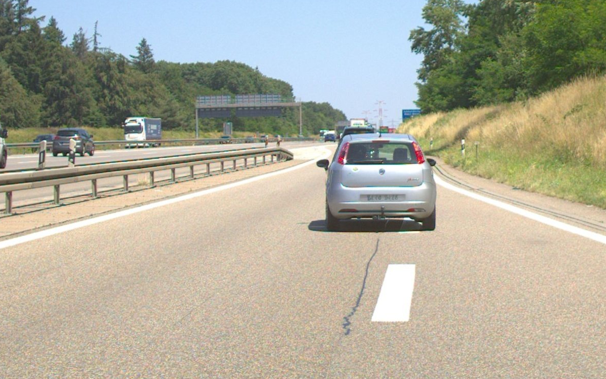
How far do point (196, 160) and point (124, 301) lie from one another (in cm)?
3456

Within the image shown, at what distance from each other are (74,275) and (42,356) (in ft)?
21.0

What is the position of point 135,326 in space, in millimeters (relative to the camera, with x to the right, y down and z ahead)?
(-1311, 1070, 13834)

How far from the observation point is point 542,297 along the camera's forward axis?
638 inches

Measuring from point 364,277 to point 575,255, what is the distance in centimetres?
415

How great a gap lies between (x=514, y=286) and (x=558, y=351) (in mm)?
5163

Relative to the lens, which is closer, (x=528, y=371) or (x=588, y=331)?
(x=528, y=371)

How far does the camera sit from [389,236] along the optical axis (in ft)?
83.8

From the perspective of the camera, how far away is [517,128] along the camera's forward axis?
255 ft

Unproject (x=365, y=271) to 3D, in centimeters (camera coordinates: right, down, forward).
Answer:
(69, 89, 1920)

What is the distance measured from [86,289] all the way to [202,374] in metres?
6.12

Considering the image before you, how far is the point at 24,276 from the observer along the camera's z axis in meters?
18.3

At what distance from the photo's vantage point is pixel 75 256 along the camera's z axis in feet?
69.1

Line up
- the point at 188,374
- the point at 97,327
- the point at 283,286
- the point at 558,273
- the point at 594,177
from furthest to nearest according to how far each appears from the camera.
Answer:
the point at 594,177, the point at 558,273, the point at 283,286, the point at 97,327, the point at 188,374

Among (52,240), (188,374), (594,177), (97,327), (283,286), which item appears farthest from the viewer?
(594,177)

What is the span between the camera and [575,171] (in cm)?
4739

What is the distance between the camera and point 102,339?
13.1 m

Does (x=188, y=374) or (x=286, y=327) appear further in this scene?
(x=286, y=327)

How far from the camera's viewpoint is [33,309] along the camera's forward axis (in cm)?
1514

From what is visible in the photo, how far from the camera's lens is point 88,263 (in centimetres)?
2011

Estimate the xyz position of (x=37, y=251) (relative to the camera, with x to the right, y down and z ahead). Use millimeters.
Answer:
(-3310, 768, 21954)

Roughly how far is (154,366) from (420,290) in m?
5.94

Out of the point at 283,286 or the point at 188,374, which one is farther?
the point at 283,286
